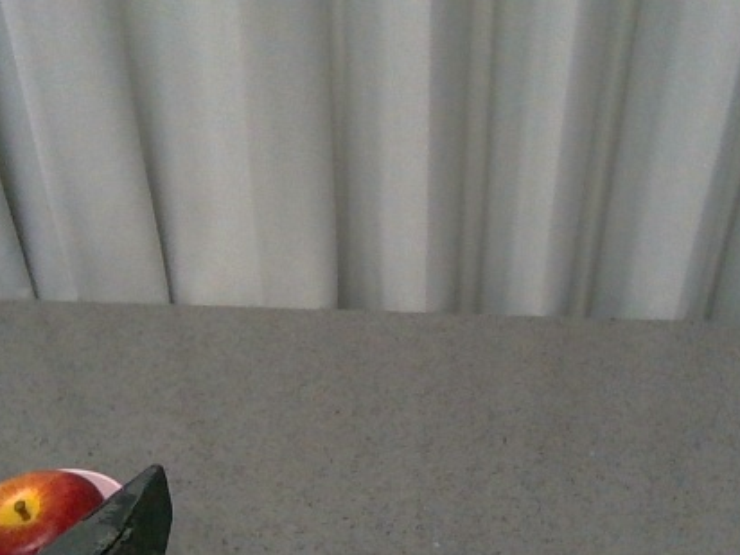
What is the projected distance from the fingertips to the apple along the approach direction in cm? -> 21
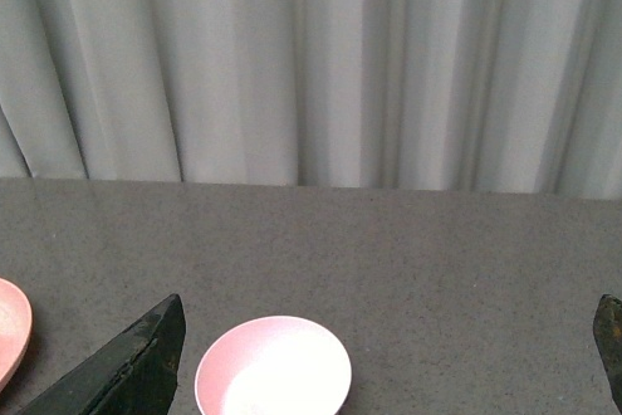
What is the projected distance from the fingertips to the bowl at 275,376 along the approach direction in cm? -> 22
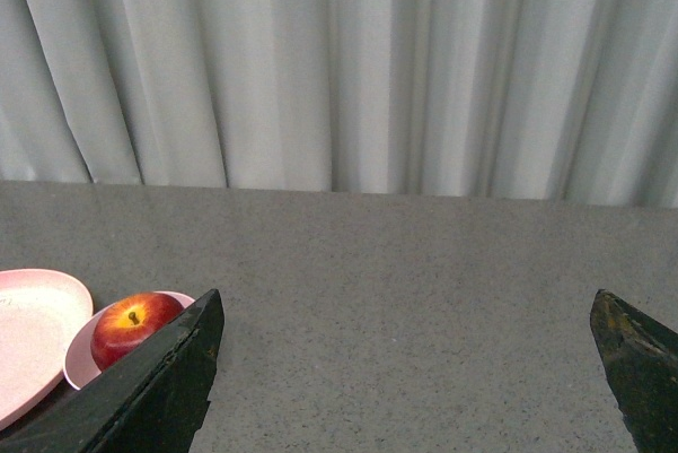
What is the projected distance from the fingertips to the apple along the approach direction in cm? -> 21
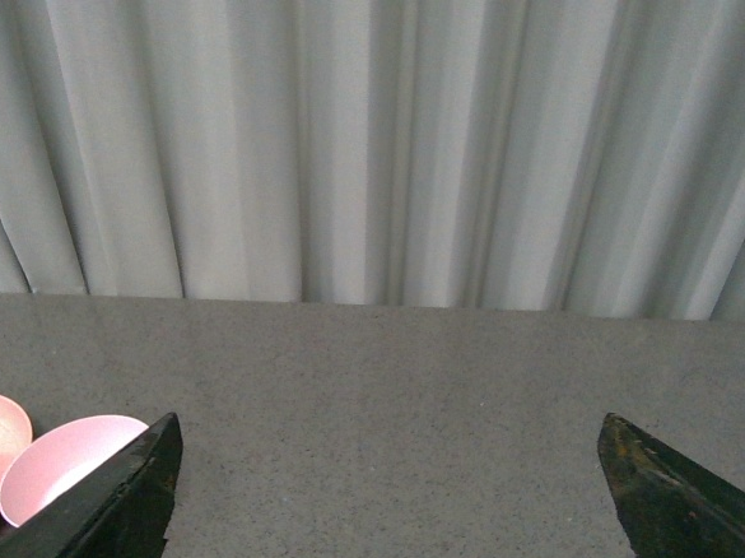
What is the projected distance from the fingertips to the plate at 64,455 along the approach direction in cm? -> 25
